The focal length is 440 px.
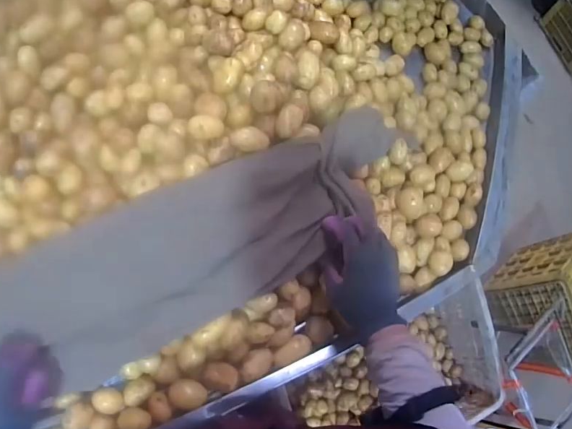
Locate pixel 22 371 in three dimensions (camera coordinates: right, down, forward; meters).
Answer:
(-0.306, 0.198, 0.443)

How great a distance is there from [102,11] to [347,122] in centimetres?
38.2

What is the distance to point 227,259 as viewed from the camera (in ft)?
1.758

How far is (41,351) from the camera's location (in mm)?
471

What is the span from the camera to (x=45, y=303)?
1.610 feet

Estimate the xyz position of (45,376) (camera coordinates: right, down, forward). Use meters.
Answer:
(-0.291, 0.211, 0.472)

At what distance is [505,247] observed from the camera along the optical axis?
1572mm

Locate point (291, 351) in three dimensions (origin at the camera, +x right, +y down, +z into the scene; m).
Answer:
(0.014, 0.186, 0.592)

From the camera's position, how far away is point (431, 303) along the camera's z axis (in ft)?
2.157

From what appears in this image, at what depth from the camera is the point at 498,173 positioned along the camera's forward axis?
732 millimetres

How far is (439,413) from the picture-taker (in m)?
0.436

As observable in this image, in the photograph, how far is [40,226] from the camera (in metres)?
0.479

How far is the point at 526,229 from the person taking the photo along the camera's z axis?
1.592 metres
